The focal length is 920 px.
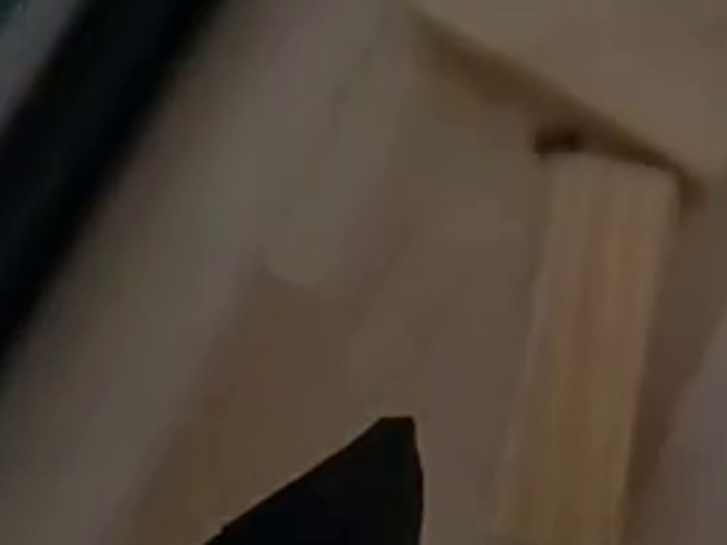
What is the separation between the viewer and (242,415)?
19.5 centimetres

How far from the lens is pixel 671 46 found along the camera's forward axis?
0.19m

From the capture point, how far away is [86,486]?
20.0 cm

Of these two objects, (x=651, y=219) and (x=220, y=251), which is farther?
(x=220, y=251)

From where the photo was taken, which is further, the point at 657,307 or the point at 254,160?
the point at 254,160

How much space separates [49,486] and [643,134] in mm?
143

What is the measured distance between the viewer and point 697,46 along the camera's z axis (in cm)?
18.8

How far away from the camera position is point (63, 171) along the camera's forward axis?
0.21 metres

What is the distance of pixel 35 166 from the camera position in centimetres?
20.6

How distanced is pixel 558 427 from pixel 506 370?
16mm

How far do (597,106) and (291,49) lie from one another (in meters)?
0.07

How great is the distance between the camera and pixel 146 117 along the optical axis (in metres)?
0.21

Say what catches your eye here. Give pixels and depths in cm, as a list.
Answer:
- pale wooden bar (583, 347): 18.0 cm

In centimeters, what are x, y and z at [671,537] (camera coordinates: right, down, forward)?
(6.0, 5.2, 17.0)

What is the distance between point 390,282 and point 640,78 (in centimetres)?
6.8

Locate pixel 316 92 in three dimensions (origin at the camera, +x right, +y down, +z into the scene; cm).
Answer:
(-0.9, -3.9, 20.5)

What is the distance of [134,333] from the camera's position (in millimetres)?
204
